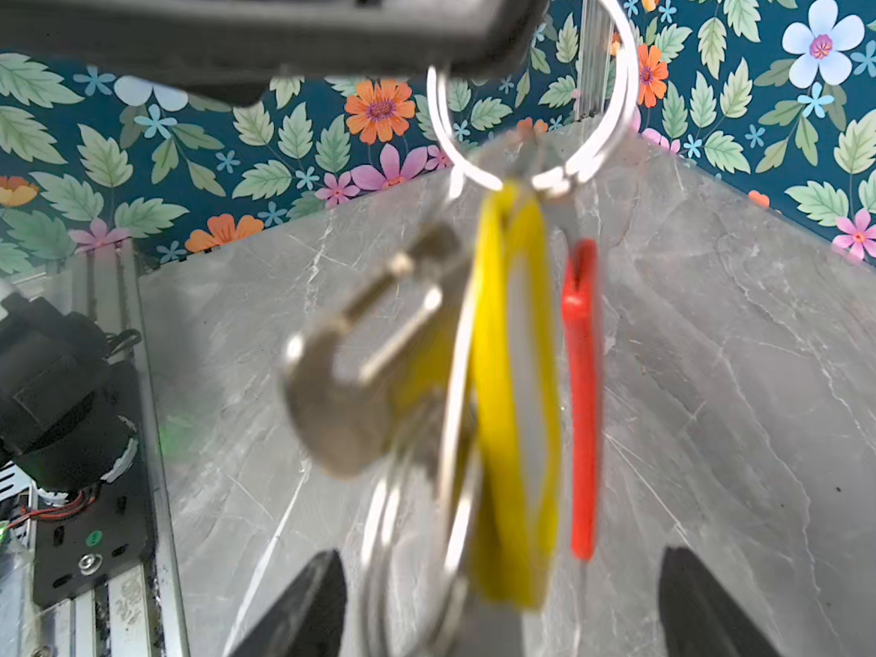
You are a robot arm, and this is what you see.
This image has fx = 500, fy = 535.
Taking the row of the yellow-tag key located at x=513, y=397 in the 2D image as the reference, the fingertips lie below it.
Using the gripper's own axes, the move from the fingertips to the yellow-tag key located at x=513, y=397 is 0.1 inches to the right, 1.9 inches up and 0.5 inches back.
